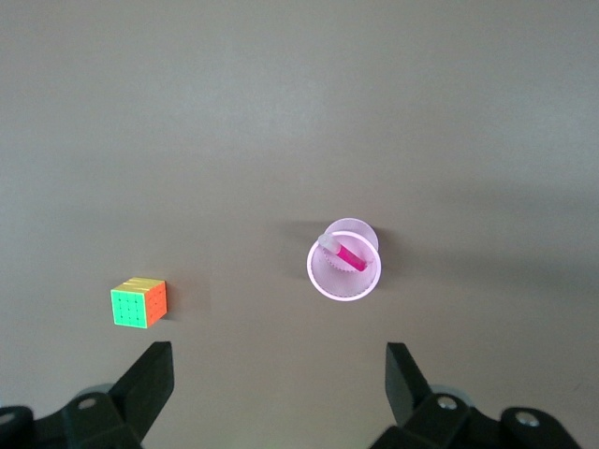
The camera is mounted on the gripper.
gripper has to go right for the pink marker seen at column 328, row 240?

yes

what depth is the pink marker seen at column 328, row 240 at
(in cm) No need to be exact.

Roughly 43 centimeters from the viewpoint.

